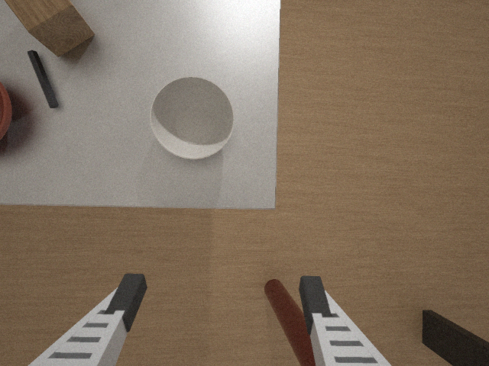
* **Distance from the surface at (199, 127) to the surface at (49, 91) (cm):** 16
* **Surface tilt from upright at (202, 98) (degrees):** 43
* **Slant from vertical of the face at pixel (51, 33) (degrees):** 0
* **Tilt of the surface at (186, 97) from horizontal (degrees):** 48
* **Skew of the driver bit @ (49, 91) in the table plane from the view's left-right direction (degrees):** 69
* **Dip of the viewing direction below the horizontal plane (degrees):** 83
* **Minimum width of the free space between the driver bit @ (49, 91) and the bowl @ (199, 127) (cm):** 11
